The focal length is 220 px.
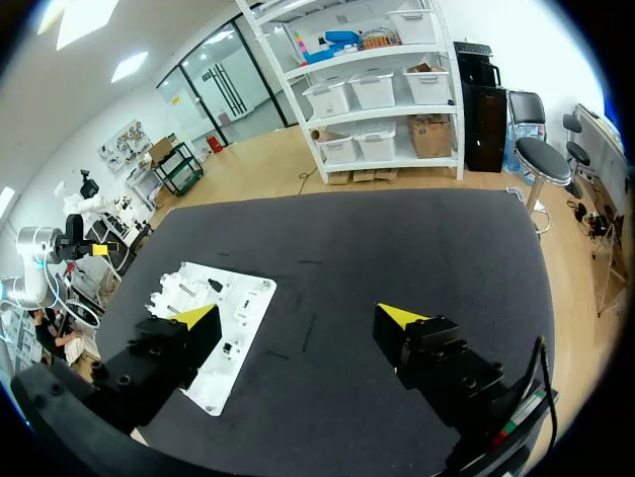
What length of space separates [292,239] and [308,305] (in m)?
0.147

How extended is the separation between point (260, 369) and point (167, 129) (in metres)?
4.729

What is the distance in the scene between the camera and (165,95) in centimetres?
272.0

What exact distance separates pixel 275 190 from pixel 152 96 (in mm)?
3783

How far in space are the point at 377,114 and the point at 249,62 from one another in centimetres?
252.0

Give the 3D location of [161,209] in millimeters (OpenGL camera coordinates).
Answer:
(-2700, 500, -2988)

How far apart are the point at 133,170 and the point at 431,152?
4438 millimetres

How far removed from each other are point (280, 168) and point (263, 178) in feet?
0.659

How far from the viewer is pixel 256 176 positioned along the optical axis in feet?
7.284

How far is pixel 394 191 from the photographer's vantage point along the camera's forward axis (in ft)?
1.337

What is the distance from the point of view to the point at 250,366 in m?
0.270

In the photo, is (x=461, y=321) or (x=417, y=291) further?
(x=417, y=291)

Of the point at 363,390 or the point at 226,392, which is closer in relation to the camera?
the point at 363,390

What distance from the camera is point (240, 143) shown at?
3360 mm

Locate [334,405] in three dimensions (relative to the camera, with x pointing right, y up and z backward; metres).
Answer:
(0.024, -0.207, -0.205)

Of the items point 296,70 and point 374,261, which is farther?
point 296,70

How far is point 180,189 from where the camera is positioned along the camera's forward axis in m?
2.803

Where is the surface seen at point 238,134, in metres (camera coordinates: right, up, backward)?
(-1.378, 1.846, -3.287)

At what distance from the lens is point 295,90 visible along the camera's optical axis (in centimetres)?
233.1

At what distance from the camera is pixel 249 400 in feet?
0.760

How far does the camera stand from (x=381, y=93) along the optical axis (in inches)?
40.75

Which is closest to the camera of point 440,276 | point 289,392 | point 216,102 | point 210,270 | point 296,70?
point 289,392

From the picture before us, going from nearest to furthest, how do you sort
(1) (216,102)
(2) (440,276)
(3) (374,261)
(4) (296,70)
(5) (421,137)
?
(2) (440,276), (3) (374,261), (4) (296,70), (5) (421,137), (1) (216,102)
